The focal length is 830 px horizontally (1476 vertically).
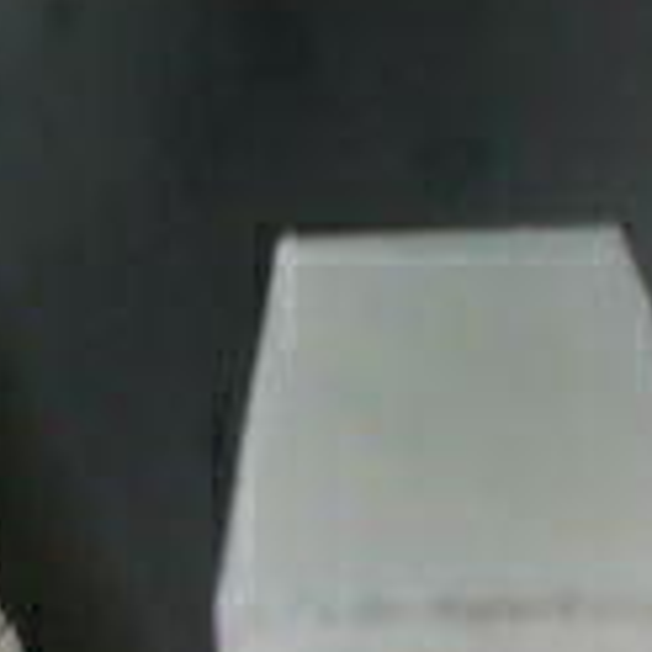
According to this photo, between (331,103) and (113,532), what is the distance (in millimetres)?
78

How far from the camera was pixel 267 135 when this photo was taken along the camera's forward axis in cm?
17.5

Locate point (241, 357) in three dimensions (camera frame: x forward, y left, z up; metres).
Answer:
(0.186, 0.019, -0.004)

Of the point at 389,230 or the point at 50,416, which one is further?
the point at 50,416

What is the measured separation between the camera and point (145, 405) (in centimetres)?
19.2

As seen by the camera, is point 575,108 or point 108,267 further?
point 108,267

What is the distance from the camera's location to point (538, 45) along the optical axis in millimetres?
163

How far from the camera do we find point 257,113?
0.573ft

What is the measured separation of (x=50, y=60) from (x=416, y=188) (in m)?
0.077

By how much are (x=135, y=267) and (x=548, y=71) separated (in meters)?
0.091

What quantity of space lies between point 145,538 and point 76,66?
0.062 meters

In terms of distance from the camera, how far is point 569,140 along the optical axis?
0.165 metres

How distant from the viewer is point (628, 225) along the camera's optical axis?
16.6 cm

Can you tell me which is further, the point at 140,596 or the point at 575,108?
the point at 140,596

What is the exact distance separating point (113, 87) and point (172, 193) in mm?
17

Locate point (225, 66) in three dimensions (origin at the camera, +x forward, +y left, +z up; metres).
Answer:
(0.174, 0.020, 0.030)

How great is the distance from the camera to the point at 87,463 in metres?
0.197

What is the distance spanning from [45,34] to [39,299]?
33 mm

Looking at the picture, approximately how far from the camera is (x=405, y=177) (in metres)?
0.172

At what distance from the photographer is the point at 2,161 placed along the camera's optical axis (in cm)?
18.5

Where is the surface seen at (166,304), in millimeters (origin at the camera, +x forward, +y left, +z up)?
(186, 35, 3)
